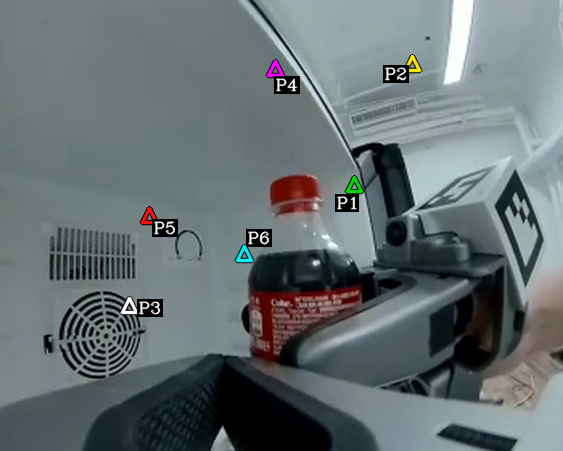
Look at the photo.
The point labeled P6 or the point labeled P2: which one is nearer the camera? the point labeled P6
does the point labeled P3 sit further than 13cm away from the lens yep
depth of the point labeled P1 27.9cm
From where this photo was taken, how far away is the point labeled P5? 25.3cm
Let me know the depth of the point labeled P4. 12.0cm
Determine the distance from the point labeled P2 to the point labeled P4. 327.0cm
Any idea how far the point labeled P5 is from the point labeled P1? 23.9cm
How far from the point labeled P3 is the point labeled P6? 15.6cm
